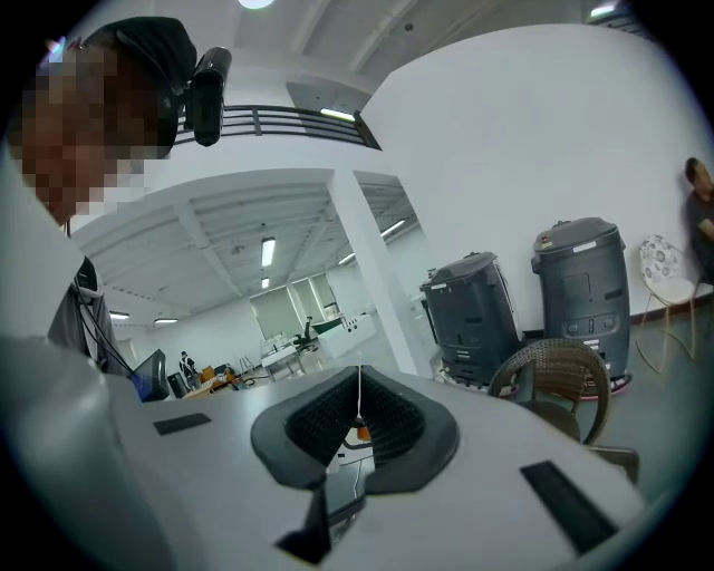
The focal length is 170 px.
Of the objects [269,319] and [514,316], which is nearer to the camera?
[514,316]

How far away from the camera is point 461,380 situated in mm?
1197

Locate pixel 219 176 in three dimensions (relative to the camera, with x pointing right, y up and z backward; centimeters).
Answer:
(-106.3, 80.2, -93.8)

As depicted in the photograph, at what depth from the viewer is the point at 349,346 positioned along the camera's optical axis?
173.54 inches

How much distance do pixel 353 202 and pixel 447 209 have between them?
1.08 metres

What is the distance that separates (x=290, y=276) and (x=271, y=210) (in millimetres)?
2986

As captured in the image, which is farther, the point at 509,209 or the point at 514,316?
the point at 509,209

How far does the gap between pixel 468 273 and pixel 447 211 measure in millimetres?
1072

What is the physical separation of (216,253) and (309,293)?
3.16 meters

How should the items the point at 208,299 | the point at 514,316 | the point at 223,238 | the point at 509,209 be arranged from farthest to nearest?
1. the point at 208,299
2. the point at 223,238
3. the point at 509,209
4. the point at 514,316

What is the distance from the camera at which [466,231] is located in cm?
162.5

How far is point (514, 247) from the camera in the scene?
1281mm

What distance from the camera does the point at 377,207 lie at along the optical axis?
3.52 metres

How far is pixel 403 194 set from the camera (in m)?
3.31

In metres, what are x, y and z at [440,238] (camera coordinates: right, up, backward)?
(0.976, 0.536, -1.901)

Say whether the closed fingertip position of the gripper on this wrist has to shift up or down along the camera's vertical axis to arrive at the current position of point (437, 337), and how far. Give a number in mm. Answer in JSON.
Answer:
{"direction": "down", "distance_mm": 429}

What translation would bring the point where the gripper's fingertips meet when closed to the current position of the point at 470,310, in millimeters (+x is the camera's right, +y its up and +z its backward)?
(775, -143, -938)

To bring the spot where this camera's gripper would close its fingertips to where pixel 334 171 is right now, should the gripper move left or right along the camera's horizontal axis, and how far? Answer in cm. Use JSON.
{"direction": "left", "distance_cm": 24.9}

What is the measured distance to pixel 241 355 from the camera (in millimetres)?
4701

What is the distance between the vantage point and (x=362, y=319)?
4725mm

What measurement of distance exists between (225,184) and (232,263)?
94.80 inches

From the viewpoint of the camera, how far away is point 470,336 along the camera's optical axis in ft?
3.54

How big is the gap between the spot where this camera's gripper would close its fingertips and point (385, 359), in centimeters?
342.4

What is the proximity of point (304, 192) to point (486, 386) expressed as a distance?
111.73 inches

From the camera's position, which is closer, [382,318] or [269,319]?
[382,318]

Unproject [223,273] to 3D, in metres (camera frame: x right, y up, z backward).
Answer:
(-2.625, 0.165, -2.760)

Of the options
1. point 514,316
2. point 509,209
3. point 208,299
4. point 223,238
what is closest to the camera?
point 514,316
